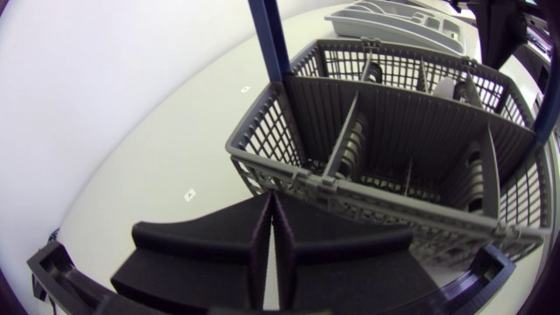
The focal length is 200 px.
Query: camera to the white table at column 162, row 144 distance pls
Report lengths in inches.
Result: About 14.3 inches.
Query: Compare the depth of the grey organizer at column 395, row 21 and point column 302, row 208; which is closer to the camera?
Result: Closer: point column 302, row 208
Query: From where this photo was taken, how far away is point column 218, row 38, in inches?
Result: The depth is 22.4 inches.
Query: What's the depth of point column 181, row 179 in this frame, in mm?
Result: Somewhere near 280 millimetres.
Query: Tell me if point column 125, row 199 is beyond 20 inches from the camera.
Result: No
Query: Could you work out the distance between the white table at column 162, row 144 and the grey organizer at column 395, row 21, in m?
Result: Just about 0.605 metres.
